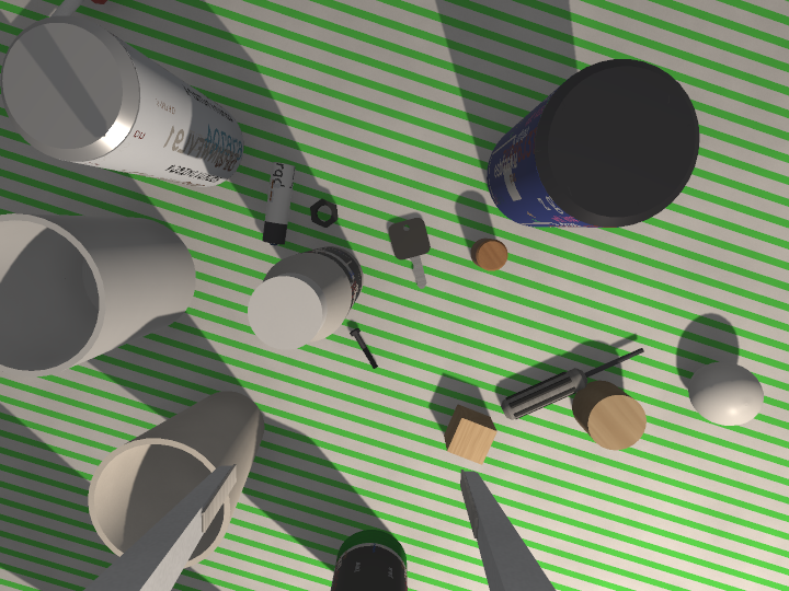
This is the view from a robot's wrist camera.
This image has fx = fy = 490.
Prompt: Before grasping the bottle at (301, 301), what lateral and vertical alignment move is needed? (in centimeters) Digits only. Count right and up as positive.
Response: [-2.3, 4.1]

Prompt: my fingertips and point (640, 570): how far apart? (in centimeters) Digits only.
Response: 32.0

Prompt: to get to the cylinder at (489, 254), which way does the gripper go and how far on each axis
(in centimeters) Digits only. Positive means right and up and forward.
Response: [7.1, 5.5, 16.4]

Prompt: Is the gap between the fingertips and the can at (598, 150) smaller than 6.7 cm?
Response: no

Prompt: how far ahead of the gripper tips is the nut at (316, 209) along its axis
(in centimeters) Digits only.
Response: 18.5

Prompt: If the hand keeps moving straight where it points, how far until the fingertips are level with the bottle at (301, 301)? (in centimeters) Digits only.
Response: 6.2

